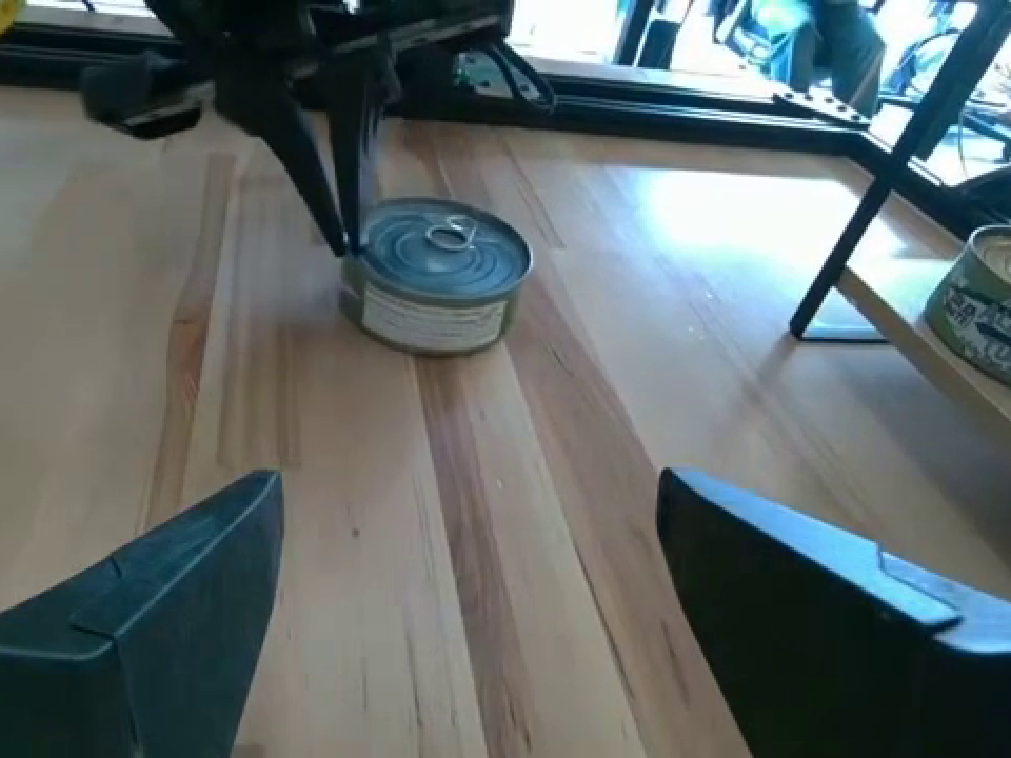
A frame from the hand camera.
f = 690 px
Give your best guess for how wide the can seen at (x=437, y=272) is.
approximately 2.8 inches
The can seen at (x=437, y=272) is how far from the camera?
approximately 11.7 inches
